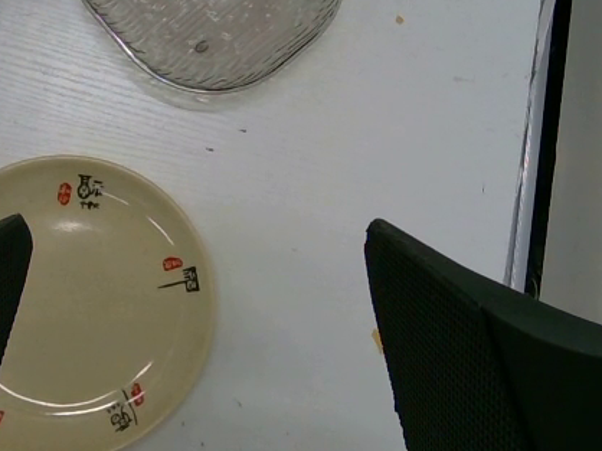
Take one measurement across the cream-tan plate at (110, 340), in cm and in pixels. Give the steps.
Physical size ≈ 15.2 cm
Edge pixels: (35, 161), (122, 446)
Size in pixels = √((122 - 35)² + (446 - 161)²) = 298 px
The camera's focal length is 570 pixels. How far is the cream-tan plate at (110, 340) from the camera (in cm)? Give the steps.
Distance = focal length × physical size / size in pixels = 570 × 15.2 / 298 = 29.1 cm
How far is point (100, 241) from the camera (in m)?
0.301
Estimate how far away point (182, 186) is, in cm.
31.5
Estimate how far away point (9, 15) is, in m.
0.311
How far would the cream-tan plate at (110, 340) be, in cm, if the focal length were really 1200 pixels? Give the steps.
Distance = focal length × physical size / size in pixels = 1200 × 15.2 / 298 = 61.2 cm
